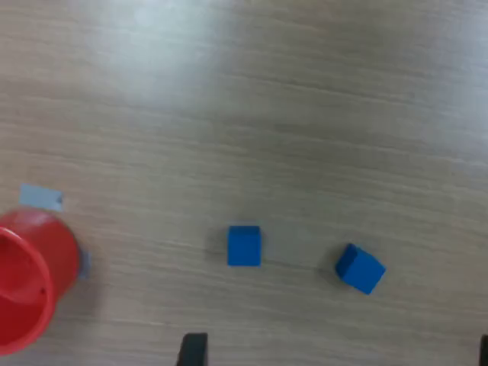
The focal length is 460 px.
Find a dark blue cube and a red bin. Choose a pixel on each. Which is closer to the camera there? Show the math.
Dark blue cube: pixel (242, 238), depth ≈ 35.3 cm
Red bin: pixel (40, 251), depth ≈ 30.8 cm
Compare the depths: 30.8 < 35.3
Closer to the camera: red bin
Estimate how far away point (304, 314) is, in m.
0.390
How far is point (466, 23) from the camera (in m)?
0.350
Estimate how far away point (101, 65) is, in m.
0.356
